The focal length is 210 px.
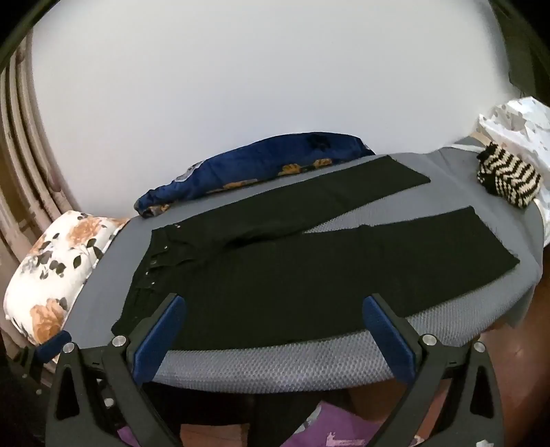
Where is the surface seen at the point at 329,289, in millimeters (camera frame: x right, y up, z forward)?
(79, -80, 288)

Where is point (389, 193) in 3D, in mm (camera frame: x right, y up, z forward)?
(267, 89, 436)

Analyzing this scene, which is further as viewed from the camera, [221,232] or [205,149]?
[205,149]

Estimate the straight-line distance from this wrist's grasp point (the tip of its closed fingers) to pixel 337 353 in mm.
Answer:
163

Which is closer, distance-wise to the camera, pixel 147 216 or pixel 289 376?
pixel 289 376

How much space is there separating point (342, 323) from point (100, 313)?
20.50 inches

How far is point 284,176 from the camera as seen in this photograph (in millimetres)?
630

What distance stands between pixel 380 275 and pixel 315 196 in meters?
0.263

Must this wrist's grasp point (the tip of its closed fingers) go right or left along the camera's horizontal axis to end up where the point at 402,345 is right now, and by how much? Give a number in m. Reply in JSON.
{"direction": "right", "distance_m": 0.051}

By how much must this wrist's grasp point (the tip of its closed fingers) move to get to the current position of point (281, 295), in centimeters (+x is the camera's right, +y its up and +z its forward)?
(0.9, -5.6, 17.3)

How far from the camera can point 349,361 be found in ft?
0.687

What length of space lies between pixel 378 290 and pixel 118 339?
0.291 m

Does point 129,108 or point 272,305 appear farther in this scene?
point 129,108

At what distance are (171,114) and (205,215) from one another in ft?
1.298

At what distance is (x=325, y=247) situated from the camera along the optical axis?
35.3cm

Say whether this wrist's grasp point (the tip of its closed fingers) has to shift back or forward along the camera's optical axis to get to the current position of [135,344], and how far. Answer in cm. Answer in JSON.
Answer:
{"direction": "back", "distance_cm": 6.5}

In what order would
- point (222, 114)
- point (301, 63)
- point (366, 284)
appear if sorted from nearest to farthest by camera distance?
point (366, 284) < point (301, 63) < point (222, 114)

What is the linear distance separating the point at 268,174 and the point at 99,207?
0.871 metres

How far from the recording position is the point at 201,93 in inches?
21.34

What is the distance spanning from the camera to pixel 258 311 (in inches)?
11.44

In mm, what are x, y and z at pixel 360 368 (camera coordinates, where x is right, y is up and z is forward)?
(102, -160, 198)

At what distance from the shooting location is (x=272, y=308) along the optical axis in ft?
0.946

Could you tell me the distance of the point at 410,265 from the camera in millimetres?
273

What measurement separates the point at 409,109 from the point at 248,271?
74.1 cm

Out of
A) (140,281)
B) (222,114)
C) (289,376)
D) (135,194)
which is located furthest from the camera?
(135,194)

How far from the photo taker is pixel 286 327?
261 millimetres

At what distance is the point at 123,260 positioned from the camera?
0.510 m
